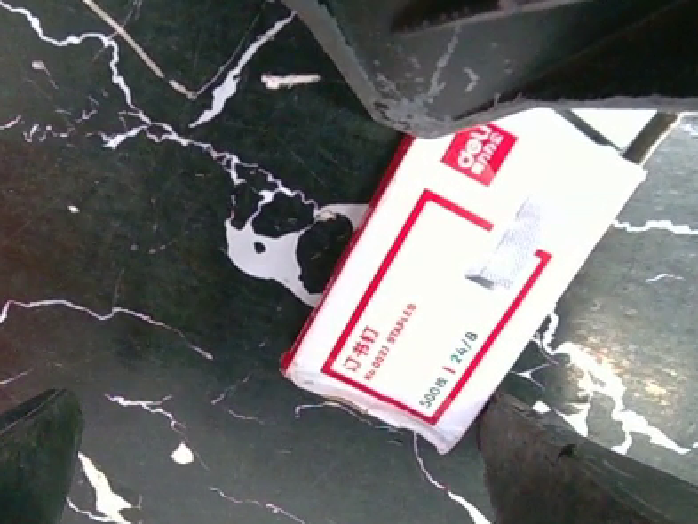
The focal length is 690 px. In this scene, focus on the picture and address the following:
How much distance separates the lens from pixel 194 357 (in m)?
0.156

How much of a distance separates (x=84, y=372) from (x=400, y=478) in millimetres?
79

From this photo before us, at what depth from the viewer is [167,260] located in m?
0.150

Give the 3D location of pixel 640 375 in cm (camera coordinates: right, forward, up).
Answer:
(6.1, 14.9, -2.4)

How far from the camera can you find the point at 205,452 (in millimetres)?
163

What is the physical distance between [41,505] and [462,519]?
0.095 metres

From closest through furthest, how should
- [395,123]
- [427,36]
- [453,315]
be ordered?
[427,36] → [395,123] → [453,315]

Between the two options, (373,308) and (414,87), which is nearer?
(414,87)

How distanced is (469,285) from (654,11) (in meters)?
0.066

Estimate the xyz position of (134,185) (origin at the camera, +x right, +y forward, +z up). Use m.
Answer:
(-0.046, 0.145, 0.016)

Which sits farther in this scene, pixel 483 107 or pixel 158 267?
pixel 158 267

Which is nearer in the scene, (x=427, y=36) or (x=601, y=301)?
(x=427, y=36)

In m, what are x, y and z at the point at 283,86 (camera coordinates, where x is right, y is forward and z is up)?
(-0.013, 0.138, 0.034)

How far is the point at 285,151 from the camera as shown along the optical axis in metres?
0.141

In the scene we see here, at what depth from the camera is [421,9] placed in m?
0.080

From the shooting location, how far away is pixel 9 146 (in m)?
0.145

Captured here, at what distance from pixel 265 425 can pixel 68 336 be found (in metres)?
0.051

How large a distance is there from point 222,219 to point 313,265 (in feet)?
0.071

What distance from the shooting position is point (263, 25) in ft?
0.441

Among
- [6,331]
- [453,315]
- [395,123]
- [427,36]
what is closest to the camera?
[427,36]

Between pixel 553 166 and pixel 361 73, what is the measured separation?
47 mm

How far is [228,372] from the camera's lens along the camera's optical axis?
0.156m

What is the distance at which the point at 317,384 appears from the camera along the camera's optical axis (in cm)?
14.1
